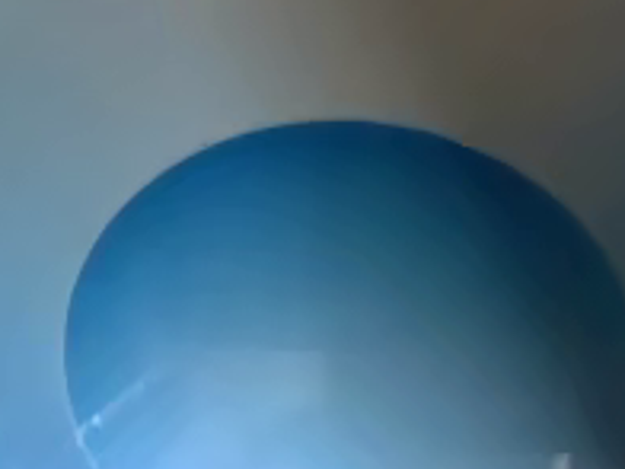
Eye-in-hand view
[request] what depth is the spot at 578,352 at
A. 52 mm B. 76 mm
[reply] B
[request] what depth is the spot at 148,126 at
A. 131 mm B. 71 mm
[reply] B
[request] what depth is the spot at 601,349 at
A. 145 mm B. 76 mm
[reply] B
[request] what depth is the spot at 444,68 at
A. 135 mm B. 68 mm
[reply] B
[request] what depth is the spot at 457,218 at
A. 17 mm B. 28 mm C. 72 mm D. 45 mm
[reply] C
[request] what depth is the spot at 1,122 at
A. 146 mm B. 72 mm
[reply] B
